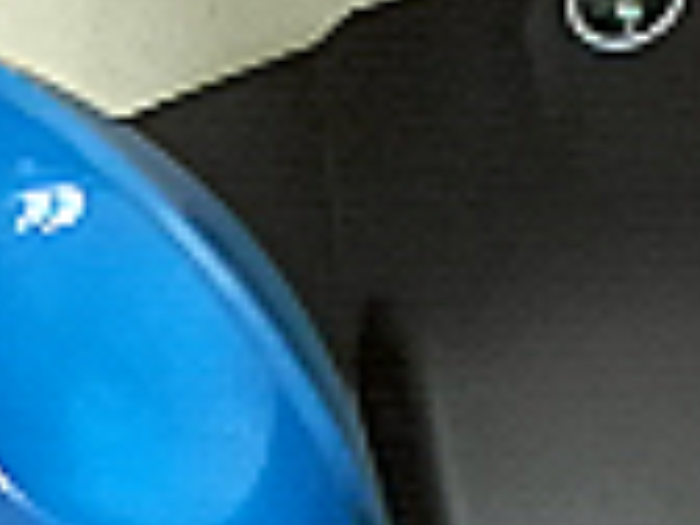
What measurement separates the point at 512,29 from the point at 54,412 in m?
0.364

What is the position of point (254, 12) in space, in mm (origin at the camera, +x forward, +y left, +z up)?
(828, 106, 275)

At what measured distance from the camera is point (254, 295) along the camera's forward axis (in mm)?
94

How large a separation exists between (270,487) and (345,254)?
1.007ft

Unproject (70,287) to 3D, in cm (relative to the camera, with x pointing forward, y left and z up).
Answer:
(16.5, 6.3, -0.6)

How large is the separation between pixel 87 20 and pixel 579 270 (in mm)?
708

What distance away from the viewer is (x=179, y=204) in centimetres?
9.7

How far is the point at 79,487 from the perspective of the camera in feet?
0.570

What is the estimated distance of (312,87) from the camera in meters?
0.525

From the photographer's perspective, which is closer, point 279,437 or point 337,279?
point 279,437

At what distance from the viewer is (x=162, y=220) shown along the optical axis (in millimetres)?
95

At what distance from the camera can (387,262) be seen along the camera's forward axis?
0.449 m

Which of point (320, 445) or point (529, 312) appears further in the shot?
point (529, 312)

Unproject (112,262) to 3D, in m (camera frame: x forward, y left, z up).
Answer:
(0.161, 0.052, 0.000)

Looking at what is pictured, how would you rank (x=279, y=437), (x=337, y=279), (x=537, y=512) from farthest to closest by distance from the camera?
(x=337, y=279) > (x=537, y=512) > (x=279, y=437)

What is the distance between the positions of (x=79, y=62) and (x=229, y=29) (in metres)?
0.205

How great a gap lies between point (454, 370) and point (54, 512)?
0.933 feet

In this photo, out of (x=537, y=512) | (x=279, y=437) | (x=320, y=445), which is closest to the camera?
(x=320, y=445)

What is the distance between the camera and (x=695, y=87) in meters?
0.421

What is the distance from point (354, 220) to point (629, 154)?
0.485 ft

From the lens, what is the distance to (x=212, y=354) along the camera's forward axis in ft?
0.510

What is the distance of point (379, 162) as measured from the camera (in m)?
0.461

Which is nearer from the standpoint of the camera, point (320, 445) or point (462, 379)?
point (320, 445)
